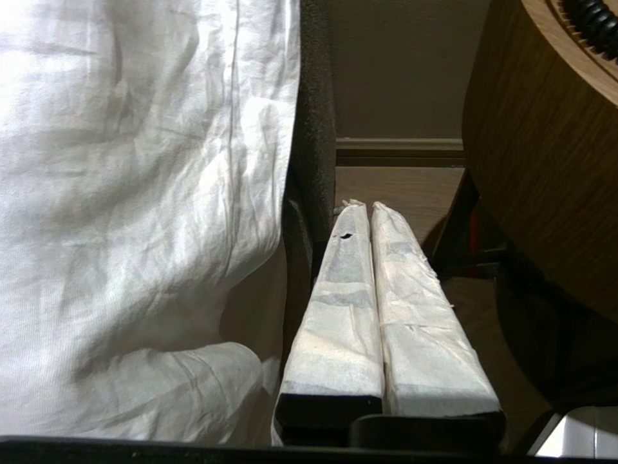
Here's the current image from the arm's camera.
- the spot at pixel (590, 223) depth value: 26.4 centimetres.
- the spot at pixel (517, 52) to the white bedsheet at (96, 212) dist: 26.8 centimetres.
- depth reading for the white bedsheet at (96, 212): 17.0 centimetres.
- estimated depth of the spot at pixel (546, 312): 74.4 centimetres.
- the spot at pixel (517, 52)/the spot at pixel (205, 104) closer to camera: The spot at pixel (205, 104).
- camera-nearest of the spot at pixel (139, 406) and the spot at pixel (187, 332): The spot at pixel (139, 406).
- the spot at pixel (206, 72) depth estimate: 22.9 centimetres.
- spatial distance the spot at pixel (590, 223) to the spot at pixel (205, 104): 25.0 centimetres.
